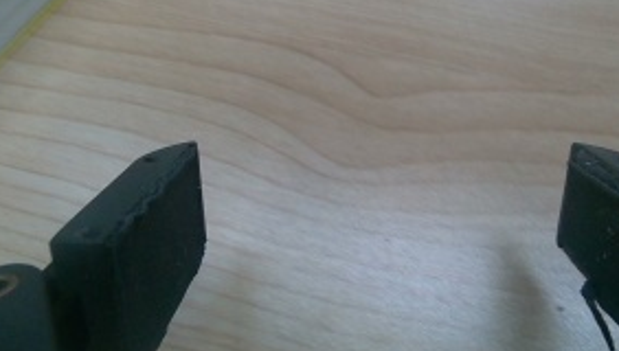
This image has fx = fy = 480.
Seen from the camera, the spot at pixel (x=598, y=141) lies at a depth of 126mm.
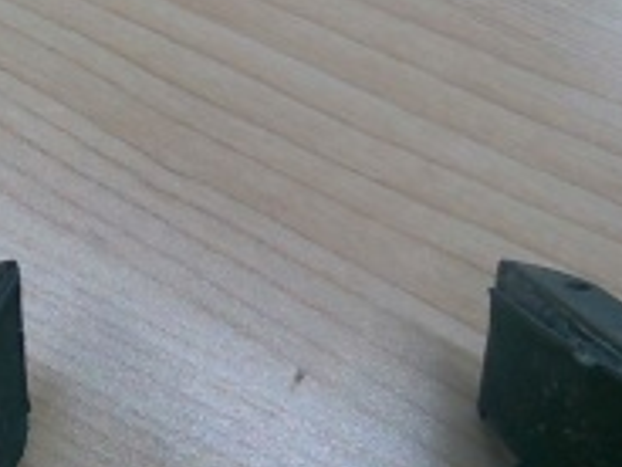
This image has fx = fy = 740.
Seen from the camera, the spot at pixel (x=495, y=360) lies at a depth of 92mm.
